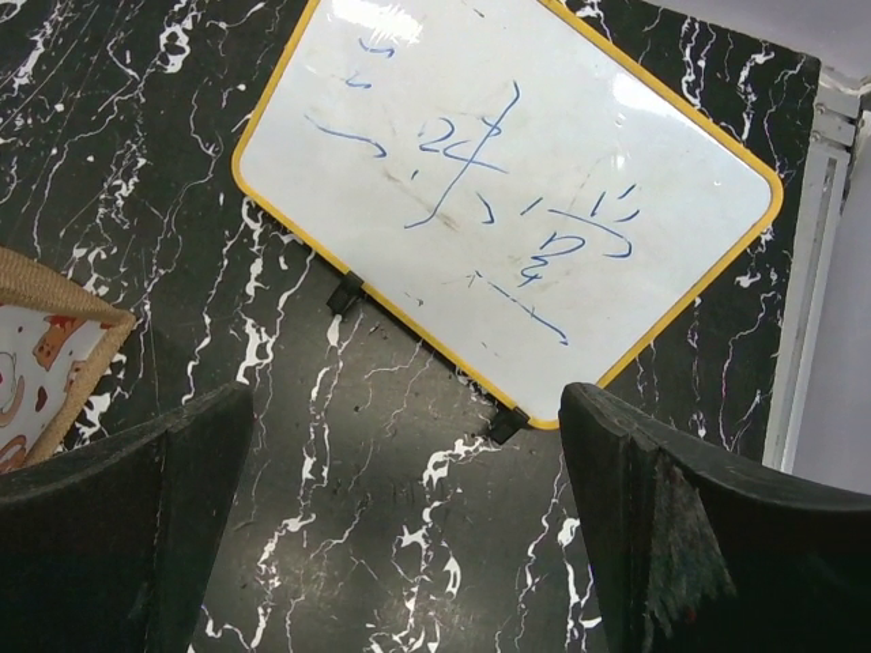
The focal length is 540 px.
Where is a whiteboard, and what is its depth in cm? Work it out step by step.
Pixel: (521, 193)
Edges: (384, 304), (601, 37)
Size in the image = sqrt((601 - 384)**2 + (304 - 37)**2) = 344 px
True size ~ 20.9 cm
Distance = focal length * true size / size in the image = 540 * 20.9 / 344 = 32.8 cm
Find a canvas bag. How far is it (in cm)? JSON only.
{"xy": [61, 333], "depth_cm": 33.2}
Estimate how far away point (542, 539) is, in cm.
38.5
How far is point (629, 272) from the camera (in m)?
0.326
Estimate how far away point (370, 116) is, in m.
0.340
